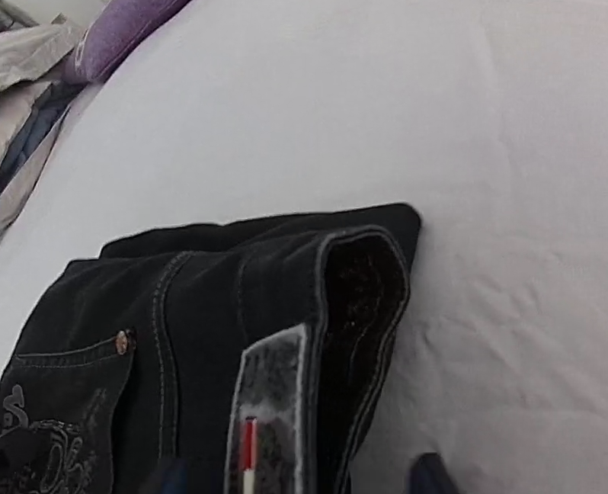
Query: So how far away from us is the point at 461,85 in this picture? Measure in inches.
Result: roughly 8.6 in
Query: Estimate how far from the lens the point at 583,350 is. Measure in inches.
Result: roughly 4.4 in
Query: What is the depth value of the point at 420,144? Measure in inches.
Result: roughly 8.2 in
Query: How far back from the lens is the point at 82,461? Measure in inches.
Result: roughly 6.7 in
